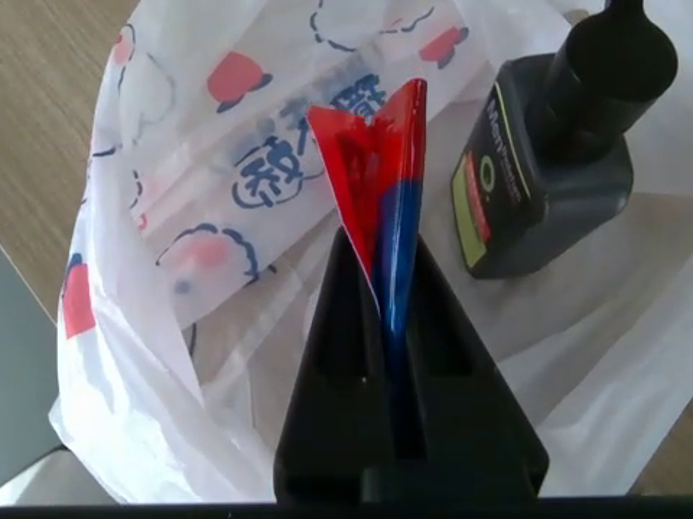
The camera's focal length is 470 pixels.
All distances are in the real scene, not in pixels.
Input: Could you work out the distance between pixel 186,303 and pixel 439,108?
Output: 16 cm.
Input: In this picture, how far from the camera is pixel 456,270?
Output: 24 cm.
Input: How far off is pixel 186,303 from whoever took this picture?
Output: 22 cm.
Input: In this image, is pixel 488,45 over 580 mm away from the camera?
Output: No.
